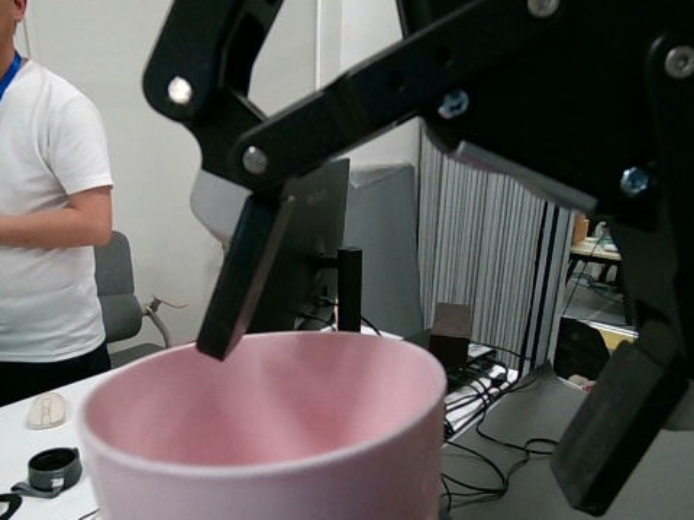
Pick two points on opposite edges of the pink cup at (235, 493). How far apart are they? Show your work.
Real size ≈ 5.9 cm
Opposite edges: (97, 493), (436, 493)
Apparent size = 436 − 97 = 339 px
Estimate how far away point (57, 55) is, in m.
2.021
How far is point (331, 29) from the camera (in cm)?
208.9
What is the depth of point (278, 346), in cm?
14.4
